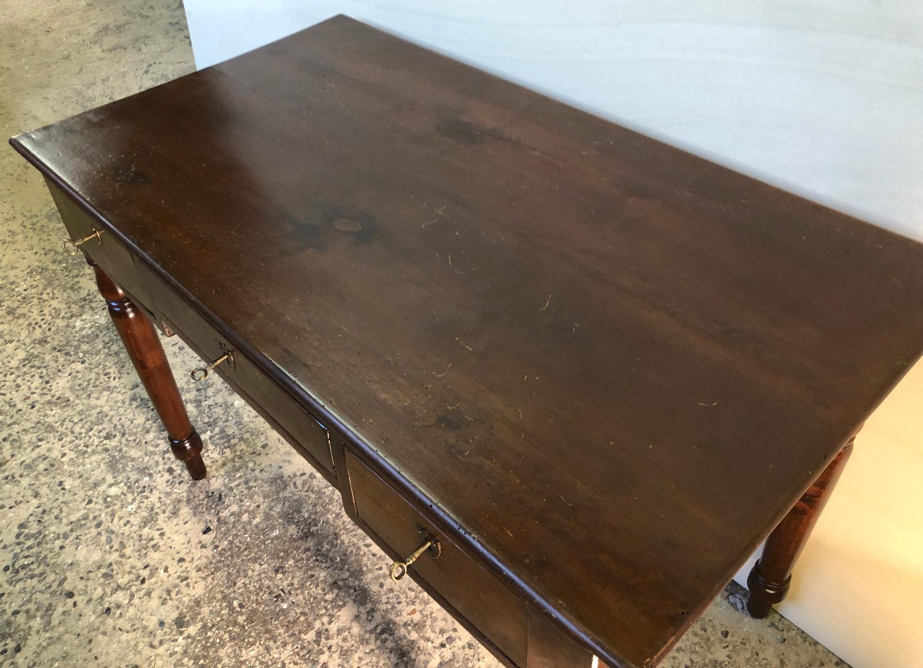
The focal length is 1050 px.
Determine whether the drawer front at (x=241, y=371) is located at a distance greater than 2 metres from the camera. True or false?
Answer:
False.
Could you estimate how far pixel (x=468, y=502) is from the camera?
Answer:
1.20 metres.
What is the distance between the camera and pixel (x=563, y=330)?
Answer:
1.35 metres.
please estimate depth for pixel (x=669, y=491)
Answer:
1.20 metres.
